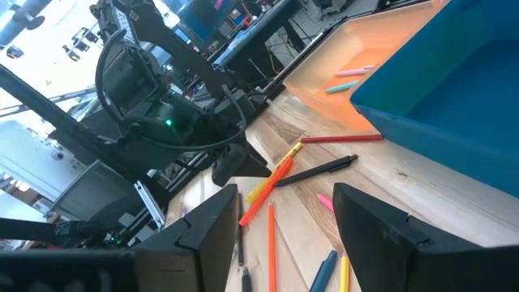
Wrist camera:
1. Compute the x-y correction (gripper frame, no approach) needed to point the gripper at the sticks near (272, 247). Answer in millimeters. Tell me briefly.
Shift 3mm to the right and 178mm down.
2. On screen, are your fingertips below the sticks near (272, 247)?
No.
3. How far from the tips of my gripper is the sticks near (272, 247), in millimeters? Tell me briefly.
The gap is 246mm.
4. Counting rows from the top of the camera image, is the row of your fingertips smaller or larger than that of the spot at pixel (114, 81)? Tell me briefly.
The row number is larger for the fingertips.
